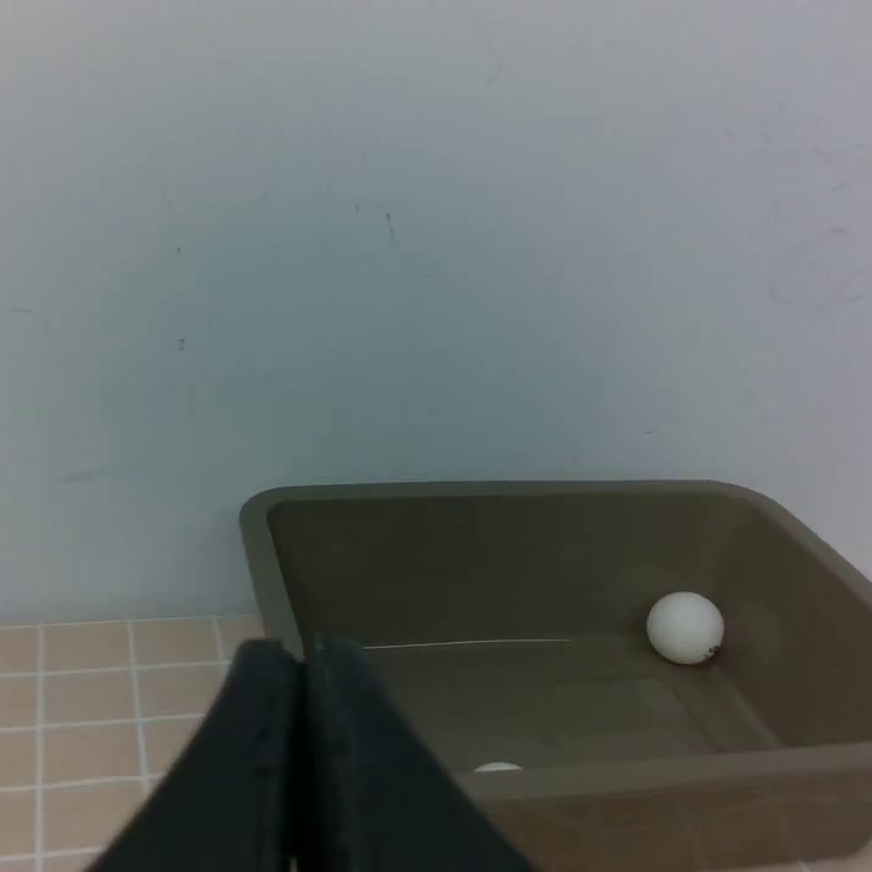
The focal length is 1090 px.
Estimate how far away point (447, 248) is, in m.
0.55
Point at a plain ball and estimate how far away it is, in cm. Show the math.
Location: (686, 625)
Edge pixels: (685, 592), (685, 664)
Apparent size = 664 - 592 = 72 px
Physical size: about 3.9 cm
Depth = focal length * physical size / apparent size = 1090 * 3.9 / 72 = 59.0 cm
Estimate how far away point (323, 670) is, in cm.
10.6
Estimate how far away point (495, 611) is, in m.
0.60
